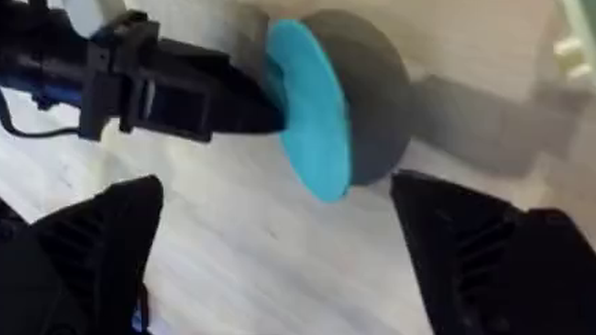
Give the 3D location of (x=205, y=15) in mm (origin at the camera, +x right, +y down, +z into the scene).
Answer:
(-72, -117, 381)

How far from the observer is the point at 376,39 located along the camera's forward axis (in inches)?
11.63

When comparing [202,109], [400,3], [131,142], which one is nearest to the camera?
[400,3]

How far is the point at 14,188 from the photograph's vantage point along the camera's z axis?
2.534 feet

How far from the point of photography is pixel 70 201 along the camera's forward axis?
0.645 metres

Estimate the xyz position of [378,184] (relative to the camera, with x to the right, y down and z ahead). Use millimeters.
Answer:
(52, 11, 328)

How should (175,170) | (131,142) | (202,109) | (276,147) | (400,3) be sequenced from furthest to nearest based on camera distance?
(131,142)
(175,170)
(276,147)
(202,109)
(400,3)

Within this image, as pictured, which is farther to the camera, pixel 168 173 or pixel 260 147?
pixel 168 173

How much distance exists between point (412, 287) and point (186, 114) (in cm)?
18.4

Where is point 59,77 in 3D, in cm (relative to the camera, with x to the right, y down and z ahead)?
(-14.7, -5.5, 30.0)

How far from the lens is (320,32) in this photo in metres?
0.318

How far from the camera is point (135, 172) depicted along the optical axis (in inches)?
20.41

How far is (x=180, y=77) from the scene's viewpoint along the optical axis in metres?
0.295

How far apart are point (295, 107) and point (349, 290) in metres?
0.144

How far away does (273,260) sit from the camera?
1.377 ft

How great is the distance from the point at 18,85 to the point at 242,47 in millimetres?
153

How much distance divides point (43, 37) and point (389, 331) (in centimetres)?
30.0

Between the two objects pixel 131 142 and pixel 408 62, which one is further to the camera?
pixel 131 142

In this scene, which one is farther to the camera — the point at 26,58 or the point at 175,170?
the point at 175,170

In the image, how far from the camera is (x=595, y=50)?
13.2 cm

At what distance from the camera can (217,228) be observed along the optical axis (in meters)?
0.456

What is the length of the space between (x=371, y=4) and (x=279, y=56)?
0.222ft

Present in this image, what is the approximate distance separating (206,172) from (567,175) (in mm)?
283
